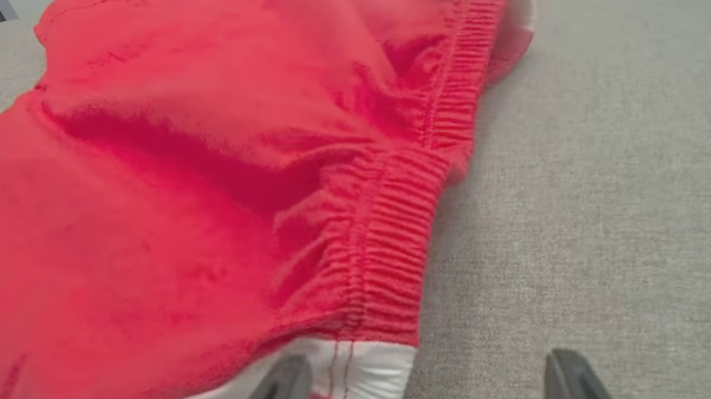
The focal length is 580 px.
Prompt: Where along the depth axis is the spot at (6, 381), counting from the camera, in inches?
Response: 6.7

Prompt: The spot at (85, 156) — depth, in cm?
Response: 23.2

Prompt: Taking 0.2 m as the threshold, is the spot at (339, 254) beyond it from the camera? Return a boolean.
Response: false

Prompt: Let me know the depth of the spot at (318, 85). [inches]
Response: 8.8

